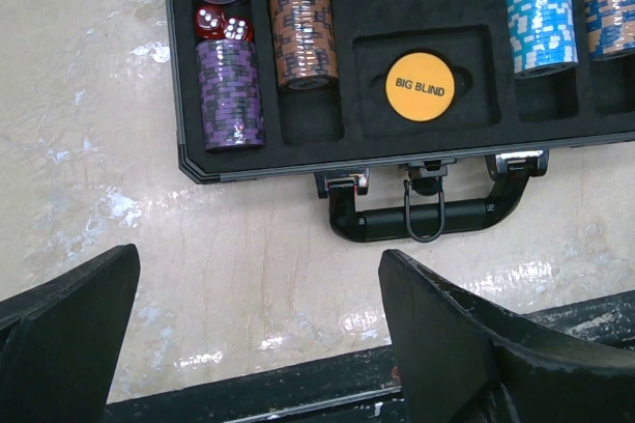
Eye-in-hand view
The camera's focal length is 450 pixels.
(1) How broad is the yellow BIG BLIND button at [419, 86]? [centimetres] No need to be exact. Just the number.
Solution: 5
